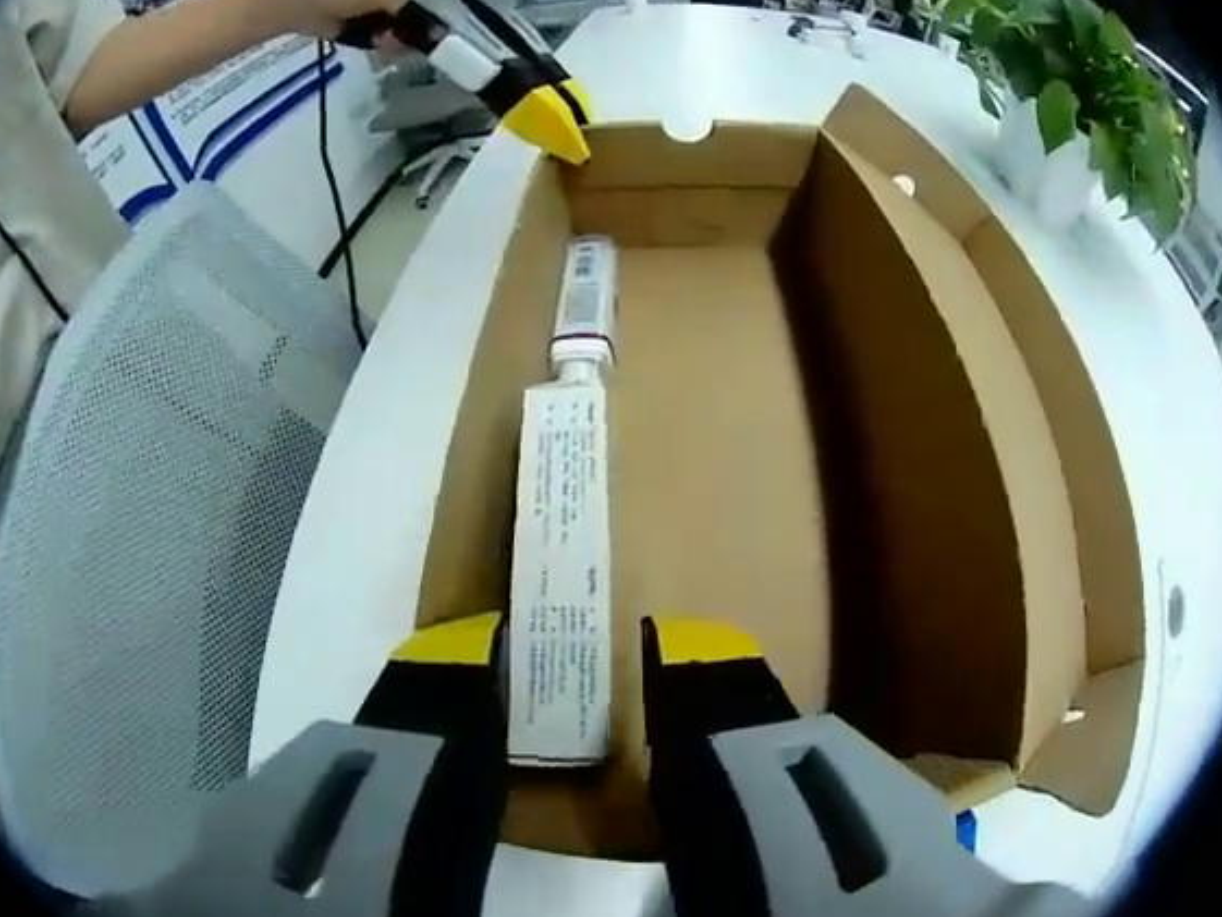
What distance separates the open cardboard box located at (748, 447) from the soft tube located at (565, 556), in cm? About 11.3 centimeters apart.
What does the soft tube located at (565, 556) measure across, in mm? Around 26 millimeters across.
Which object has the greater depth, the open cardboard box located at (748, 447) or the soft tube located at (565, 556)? the open cardboard box
